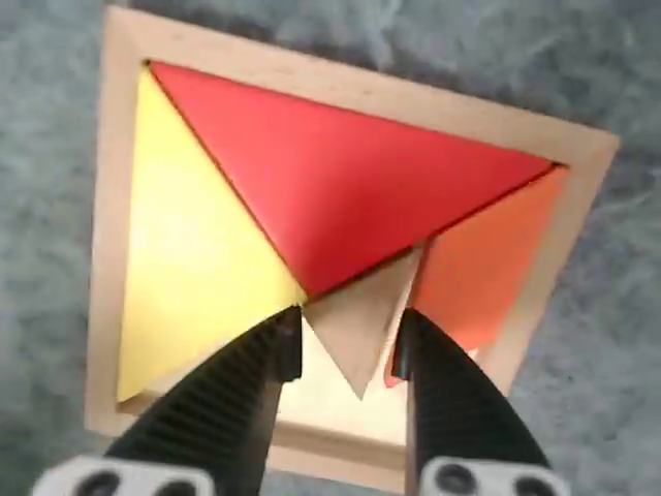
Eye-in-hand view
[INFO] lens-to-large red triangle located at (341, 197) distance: 5 inches
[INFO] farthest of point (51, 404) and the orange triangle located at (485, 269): Point (51, 404)
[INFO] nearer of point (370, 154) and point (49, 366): Point (370, 154)
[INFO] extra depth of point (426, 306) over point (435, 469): 2 inches
